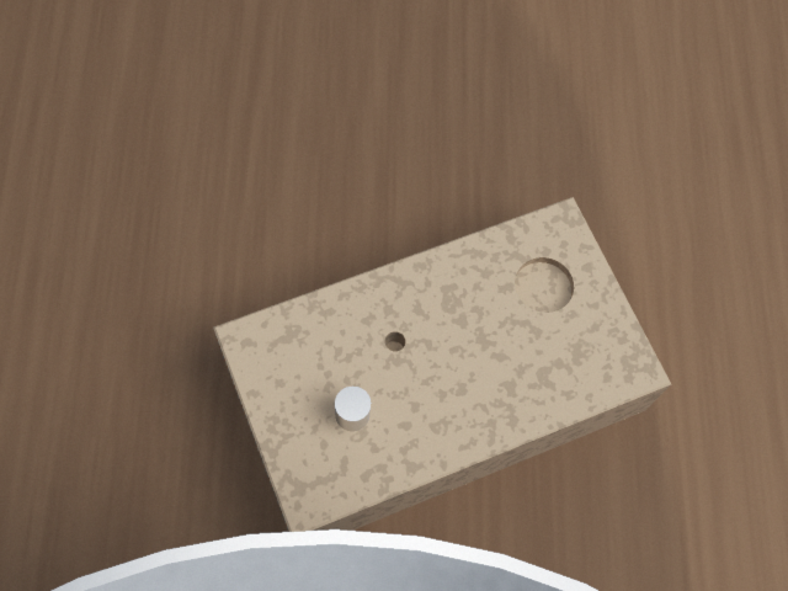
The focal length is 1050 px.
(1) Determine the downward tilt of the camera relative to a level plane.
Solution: 68°
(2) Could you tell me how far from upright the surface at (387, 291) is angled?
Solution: 90°
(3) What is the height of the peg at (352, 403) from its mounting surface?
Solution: 1 centimetre
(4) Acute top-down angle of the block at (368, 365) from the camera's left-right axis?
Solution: 23°
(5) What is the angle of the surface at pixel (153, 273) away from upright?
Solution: 90°
